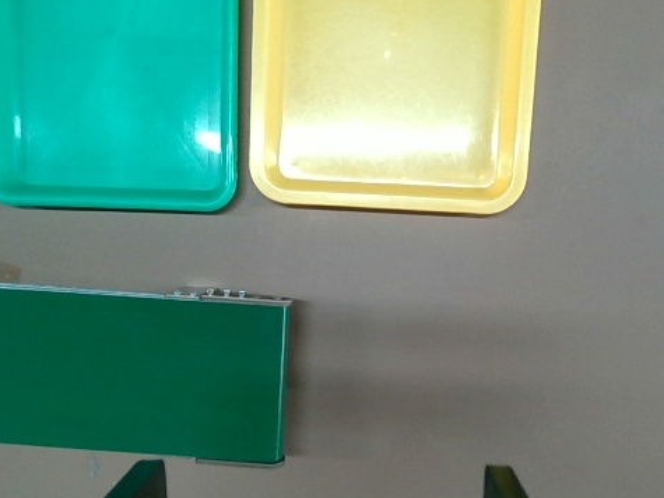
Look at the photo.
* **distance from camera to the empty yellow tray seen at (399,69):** 535 millimeters
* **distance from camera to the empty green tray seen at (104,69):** 560 millimeters
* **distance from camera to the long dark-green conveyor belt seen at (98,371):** 506 millimeters
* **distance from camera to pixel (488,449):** 549 millimeters
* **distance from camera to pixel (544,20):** 521 millimeters
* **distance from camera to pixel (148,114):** 558 millimeters
